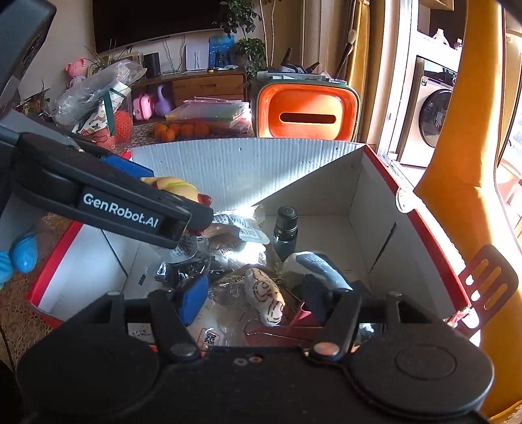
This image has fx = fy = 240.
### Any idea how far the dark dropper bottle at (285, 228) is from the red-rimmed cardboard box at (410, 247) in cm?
The distance is about 12 centimeters.

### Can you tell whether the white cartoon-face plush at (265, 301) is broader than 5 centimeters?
no

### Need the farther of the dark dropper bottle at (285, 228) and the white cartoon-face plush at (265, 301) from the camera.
The dark dropper bottle is farther.

